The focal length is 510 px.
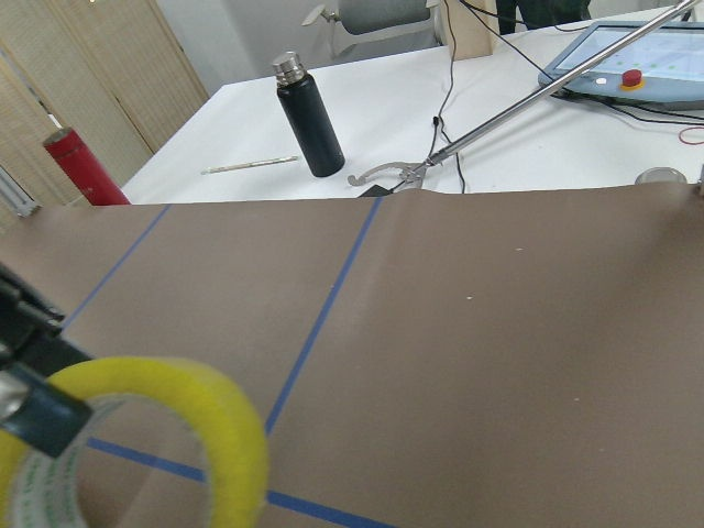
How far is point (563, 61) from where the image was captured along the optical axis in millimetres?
942

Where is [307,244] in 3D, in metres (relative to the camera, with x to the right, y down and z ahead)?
(-0.060, -0.023, 0.679)

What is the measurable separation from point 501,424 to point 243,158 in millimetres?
881

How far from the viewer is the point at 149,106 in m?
1.846

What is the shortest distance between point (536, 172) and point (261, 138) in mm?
653

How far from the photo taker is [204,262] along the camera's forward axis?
731mm

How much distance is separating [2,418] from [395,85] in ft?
3.600

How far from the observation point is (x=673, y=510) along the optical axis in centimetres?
34.1

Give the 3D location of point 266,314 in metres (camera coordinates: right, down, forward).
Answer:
(-0.103, 0.062, 0.611)

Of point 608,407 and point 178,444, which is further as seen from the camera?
point 178,444

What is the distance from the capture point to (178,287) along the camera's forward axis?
2.322 feet

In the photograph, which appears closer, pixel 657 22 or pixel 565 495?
pixel 565 495

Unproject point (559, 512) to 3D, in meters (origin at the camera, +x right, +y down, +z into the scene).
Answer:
(0.149, 0.180, 0.363)

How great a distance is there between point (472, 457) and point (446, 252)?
0.242 metres

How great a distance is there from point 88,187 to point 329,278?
627mm

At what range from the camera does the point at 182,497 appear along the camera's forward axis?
473 millimetres

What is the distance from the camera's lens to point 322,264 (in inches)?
25.27

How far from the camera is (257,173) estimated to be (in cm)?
106.7

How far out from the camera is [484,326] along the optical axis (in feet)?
1.630

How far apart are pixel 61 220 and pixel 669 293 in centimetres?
102.4

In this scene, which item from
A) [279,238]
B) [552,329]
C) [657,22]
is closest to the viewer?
[552,329]

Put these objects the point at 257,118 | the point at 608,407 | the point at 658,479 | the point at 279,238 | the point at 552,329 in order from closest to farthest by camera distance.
the point at 658,479 → the point at 608,407 → the point at 552,329 → the point at 279,238 → the point at 257,118

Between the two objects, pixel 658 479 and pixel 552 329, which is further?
pixel 552 329
